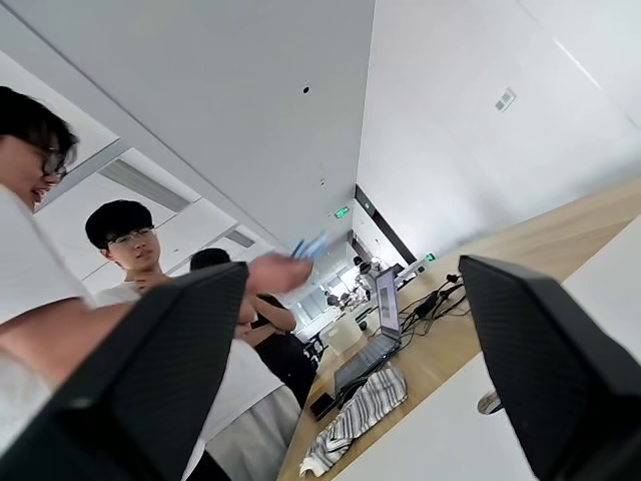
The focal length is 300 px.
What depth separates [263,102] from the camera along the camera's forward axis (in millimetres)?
1727

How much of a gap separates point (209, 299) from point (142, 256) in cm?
102.4

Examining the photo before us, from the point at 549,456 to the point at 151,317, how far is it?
0.08 meters

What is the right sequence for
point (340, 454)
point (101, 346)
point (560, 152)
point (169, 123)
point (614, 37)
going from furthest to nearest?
1. point (169, 123)
2. point (560, 152)
3. point (614, 37)
4. point (340, 454)
5. point (101, 346)

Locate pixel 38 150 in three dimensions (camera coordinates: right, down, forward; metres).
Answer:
(-0.590, -0.212, 0.602)

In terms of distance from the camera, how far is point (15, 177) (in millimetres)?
562

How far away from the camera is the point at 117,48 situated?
1100 mm

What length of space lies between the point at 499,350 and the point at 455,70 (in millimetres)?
1580

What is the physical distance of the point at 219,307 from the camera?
0.261 ft

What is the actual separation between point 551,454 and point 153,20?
1.53m

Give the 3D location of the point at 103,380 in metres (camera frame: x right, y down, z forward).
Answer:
(-0.037, 0.020, 0.049)

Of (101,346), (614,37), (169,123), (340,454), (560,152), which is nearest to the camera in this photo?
(101,346)

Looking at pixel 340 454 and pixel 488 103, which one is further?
pixel 488 103

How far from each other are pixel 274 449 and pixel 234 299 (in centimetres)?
88.0

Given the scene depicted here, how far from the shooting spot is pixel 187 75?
1357 millimetres

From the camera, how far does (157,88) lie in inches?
52.31

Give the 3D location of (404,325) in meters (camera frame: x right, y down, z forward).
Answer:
(0.236, 0.224, 0.991)

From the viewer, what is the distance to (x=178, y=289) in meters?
0.07

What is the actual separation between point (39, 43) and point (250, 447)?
1.41 meters

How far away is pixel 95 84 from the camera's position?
1.18 metres

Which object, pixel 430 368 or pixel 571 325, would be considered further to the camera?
pixel 430 368

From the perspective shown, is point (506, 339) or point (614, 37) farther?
point (614, 37)

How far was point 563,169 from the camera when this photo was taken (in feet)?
3.63
